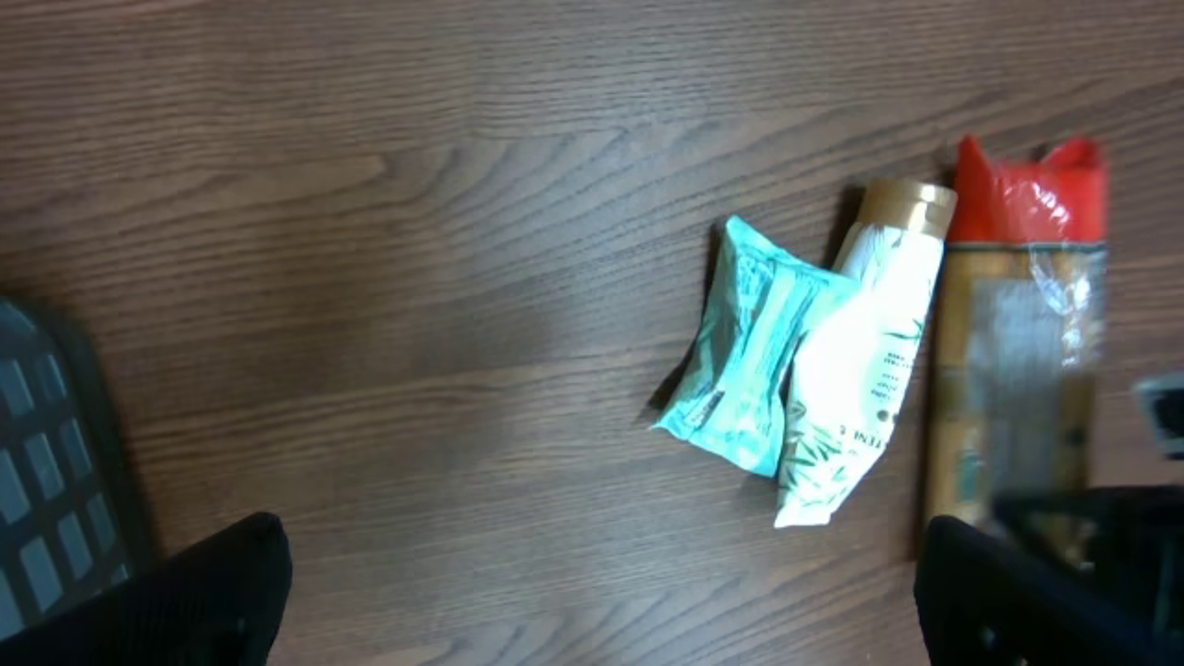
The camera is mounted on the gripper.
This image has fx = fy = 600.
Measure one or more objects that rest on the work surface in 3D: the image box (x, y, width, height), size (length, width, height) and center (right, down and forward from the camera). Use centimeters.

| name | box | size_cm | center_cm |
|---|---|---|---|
| teal plastic packet | [655, 216, 203, 261] | [13.1, 7.2, 4.2] | [9.0, 0.9, 34.4] |

